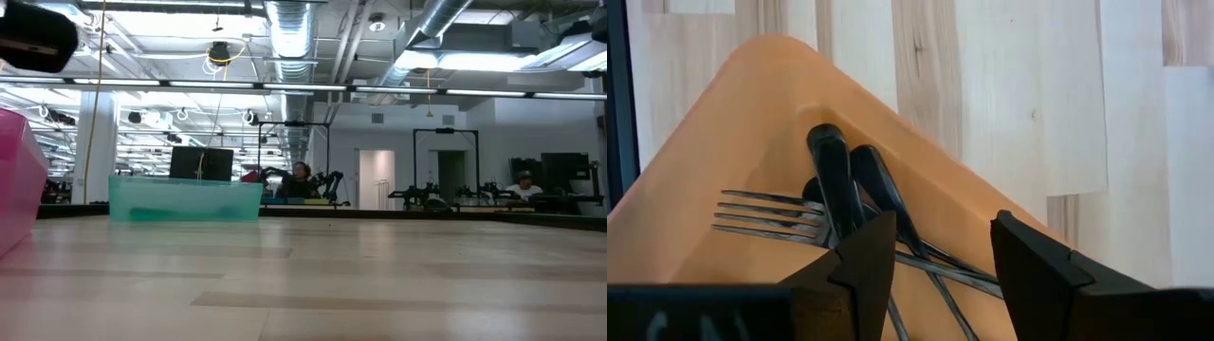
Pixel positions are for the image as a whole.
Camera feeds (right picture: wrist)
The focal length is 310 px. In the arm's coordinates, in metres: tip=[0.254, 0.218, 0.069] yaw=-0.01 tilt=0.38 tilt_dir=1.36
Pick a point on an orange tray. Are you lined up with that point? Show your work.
Orange tray: at (749, 112)
Spot straight below the gripper: (921, 205)
Offset right in the picture ≈ -0.098 m
Offset up in the picture ≈ 0.053 m
Picture right, in the arm's axes = (cos(yaw), sin(yaw)) = (cos(-0.01), sin(-0.01)) = (1.000, -0.010)
Picture up, in the arm's axes = (-sin(yaw), cos(yaw)) = (0.010, 1.000)
Move = offset right × picture right + offset up × picture up = -0.098 × (1.000, -0.010) + 0.053 × (0.010, 1.000) = (-0.097, 0.054) m
Goal = tip + move = (0.254, 0.218) + (-0.097, 0.054) = (0.157, 0.272) m
Length of the move = √((-0.097)² + 0.054²) = 0.111 m
Lined up (within 0.02 m)? 0.111 ≥ 0.02, so no
